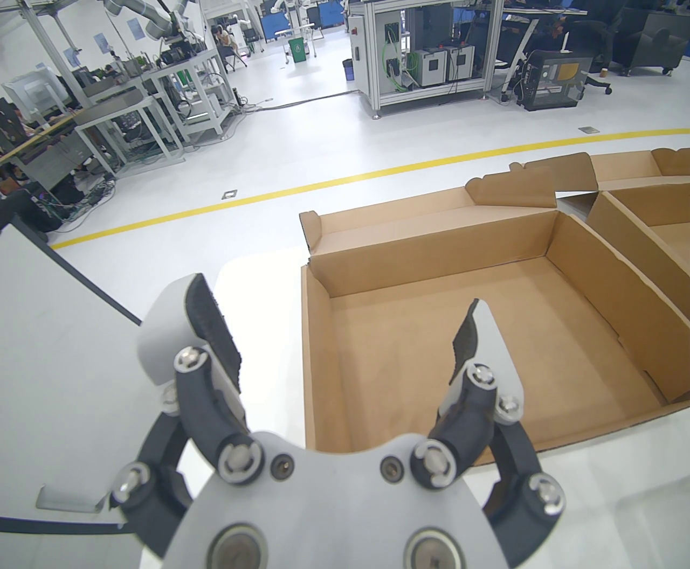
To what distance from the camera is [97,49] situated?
365.3cm

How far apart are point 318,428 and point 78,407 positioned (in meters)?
0.458

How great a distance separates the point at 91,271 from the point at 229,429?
255.1 centimetres

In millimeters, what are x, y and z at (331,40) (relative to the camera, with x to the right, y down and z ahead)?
(-99, -5313, 5256)

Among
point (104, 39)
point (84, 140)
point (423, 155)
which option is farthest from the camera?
point (104, 39)

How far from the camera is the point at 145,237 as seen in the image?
1.987 meters

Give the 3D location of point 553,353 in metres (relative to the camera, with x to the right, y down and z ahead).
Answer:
(0.221, 0.067, 0.251)

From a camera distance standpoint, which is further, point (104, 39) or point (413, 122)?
point (104, 39)

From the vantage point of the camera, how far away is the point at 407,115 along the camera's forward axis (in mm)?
2559

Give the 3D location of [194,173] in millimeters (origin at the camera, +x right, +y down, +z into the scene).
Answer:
(-1461, -1188, 2613)

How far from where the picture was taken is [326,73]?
4.129 meters

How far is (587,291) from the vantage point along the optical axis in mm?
276

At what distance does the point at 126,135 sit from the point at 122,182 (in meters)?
1.021

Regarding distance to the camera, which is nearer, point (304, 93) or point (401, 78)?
point (401, 78)

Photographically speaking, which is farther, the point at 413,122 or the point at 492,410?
the point at 413,122

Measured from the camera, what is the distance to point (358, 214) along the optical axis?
53.9 centimetres

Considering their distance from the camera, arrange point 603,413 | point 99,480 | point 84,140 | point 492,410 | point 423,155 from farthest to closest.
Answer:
point 84,140
point 423,155
point 99,480
point 603,413
point 492,410

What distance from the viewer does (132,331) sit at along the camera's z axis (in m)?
0.530

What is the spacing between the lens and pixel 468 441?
0.068m

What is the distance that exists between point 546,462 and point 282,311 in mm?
319

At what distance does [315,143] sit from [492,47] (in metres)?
1.885

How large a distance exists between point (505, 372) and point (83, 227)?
348.8 cm

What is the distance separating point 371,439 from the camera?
0.233 meters
